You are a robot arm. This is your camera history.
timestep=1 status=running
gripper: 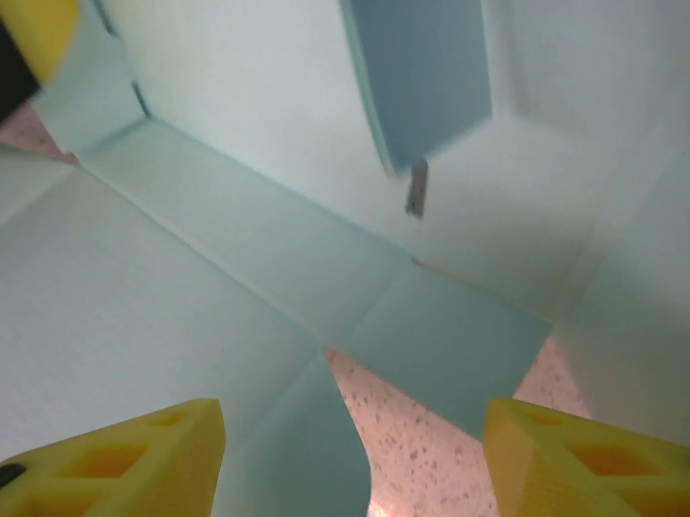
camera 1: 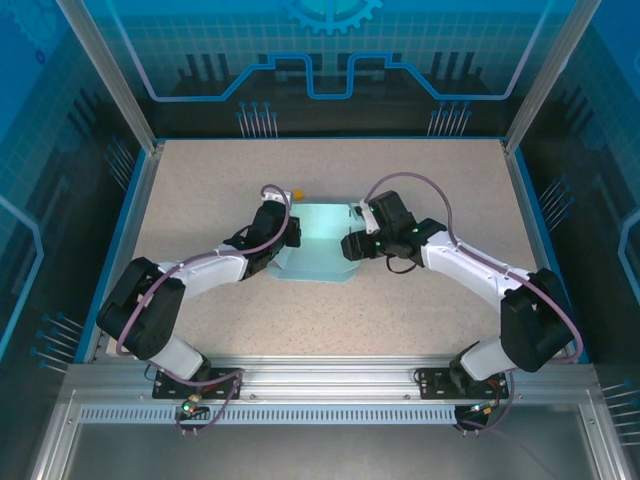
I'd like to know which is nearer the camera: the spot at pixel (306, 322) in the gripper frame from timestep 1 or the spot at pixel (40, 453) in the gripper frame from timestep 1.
spot at pixel (40, 453) in the gripper frame from timestep 1

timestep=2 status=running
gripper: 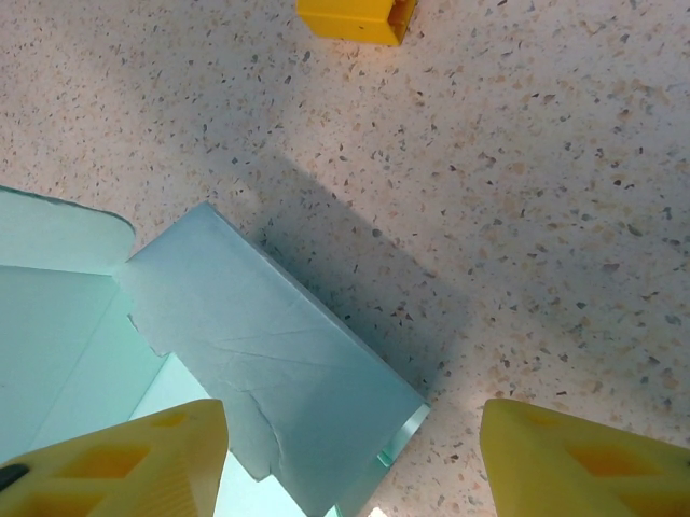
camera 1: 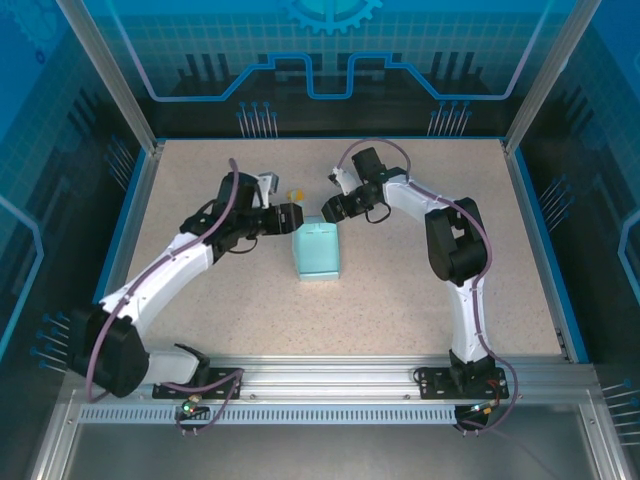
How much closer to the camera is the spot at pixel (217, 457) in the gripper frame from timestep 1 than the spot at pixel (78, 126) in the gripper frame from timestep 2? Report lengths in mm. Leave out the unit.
144

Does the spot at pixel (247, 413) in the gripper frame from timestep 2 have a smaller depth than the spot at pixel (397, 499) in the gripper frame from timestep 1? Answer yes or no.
yes

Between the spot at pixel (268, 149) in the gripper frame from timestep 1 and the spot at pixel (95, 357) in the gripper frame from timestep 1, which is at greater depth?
spot at pixel (268, 149) in the gripper frame from timestep 1

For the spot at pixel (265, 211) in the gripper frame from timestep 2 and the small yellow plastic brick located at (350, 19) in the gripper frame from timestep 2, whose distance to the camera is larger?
spot at pixel (265, 211) in the gripper frame from timestep 2

